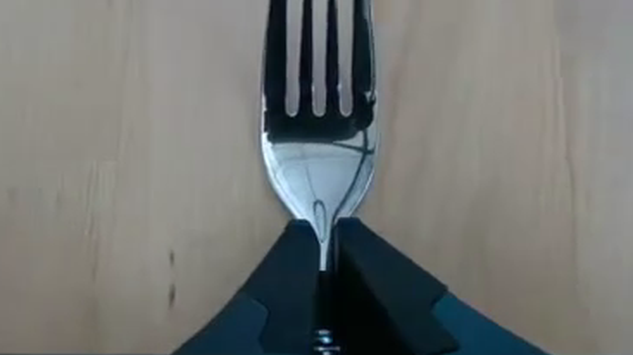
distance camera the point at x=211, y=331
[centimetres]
It's roughly 6.4 centimetres from the lens.

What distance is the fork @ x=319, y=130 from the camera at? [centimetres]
Its depth is about 10.7 centimetres.

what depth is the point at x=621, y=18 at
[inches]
Approximately 4.6 inches.

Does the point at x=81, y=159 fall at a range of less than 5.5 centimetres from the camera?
no

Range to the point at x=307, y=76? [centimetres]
Approximately 10.9 centimetres.

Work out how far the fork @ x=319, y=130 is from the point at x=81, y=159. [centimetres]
Looks like 4.8 centimetres.

